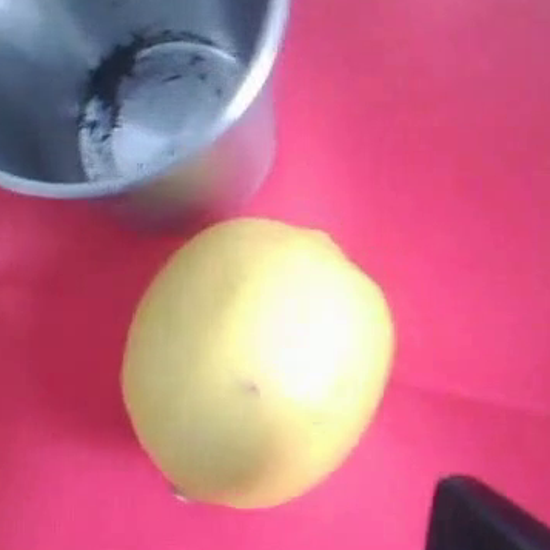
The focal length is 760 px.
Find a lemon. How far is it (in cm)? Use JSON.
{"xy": [256, 356], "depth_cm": 14.7}
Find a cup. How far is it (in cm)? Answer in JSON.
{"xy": [96, 71], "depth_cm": 21.7}
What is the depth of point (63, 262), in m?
0.213
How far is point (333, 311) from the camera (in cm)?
15.1
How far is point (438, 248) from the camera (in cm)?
19.1
